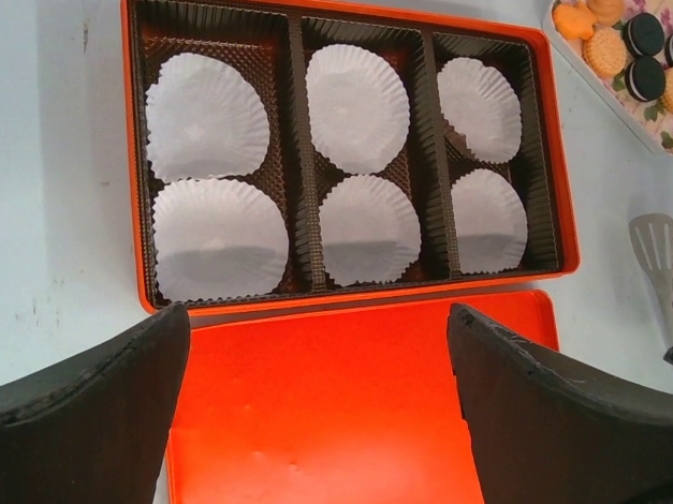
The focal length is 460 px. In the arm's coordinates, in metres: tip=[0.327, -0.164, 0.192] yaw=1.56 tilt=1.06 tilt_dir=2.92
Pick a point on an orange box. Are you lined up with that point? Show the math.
Orange box: at (163, 24)
Going straight down, the gripper lands at: (229, 318)
Offset right in the picture ~ -0.052 m
Offset up in the picture ~ 0.191 m
Picture right, in the arm's axes = (cos(yaw), sin(yaw)) = (cos(1.56), sin(1.56)) = (0.011, 1.000)
Picture up, in the arm's axes = (-sin(yaw), cos(yaw)) = (-1.000, 0.011)
Move = offset right * picture right + offset up * picture up = -0.052 * (0.011, 1.000) + 0.191 * (-1.000, 0.011) = (-0.192, -0.050) m
Target = tip + move = (0.327, -0.164) + (-0.192, -0.050) = (0.135, -0.214) m
Length of the move = sqrt((-0.192)**2 + (-0.050)**2) = 0.198 m
Lined up (within 0.02 m)? 0.198 >= 0.02, so no
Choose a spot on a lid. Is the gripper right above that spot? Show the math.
Lid: at (321, 429)
Going straight down, the gripper lands at: (229, 318)
Offset right in the picture ~ 0.067 m
Offset up in the picture ~ -0.079 m
Picture right, in the arm's axes = (cos(yaw), sin(yaw)) = (cos(1.56), sin(1.56)) = (0.011, 1.000)
Picture up, in the arm's axes = (-sin(yaw), cos(yaw)) = (-1.000, 0.011)
Move = offset right * picture right + offset up * picture up = 0.067 * (0.011, 1.000) + (-0.079) * (-1.000, 0.011) = (0.080, 0.066) m
Target = tip + move = (0.327, -0.164) + (0.080, 0.066) = (0.407, -0.098) m
Length of the move = sqrt(0.080**2 + 0.066**2) = 0.104 m
Lined up (within 0.02 m)? 0.104 >= 0.02, so no
